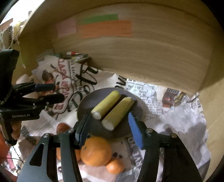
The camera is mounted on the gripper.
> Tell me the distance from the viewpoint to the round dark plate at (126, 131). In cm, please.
19.4 centimeters
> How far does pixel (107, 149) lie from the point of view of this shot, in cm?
13.4 centimeters
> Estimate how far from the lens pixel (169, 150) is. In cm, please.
4.7 centimeters
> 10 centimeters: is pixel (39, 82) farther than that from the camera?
yes
